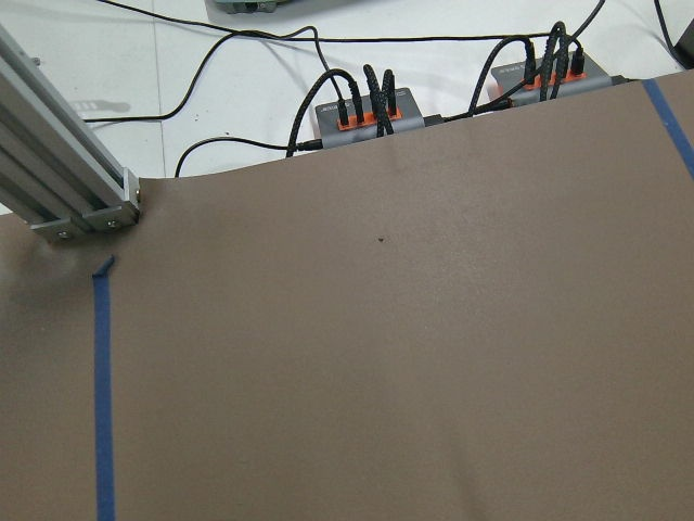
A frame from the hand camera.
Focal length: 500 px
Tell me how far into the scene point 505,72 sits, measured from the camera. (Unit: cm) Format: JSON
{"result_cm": 48.3}
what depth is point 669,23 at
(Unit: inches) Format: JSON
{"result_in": 20.5}
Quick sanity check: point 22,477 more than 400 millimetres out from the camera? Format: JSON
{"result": false}
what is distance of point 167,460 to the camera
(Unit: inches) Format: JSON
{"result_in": 11.2}
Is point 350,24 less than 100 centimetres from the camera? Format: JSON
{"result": true}
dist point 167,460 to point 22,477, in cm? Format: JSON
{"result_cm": 8.5}
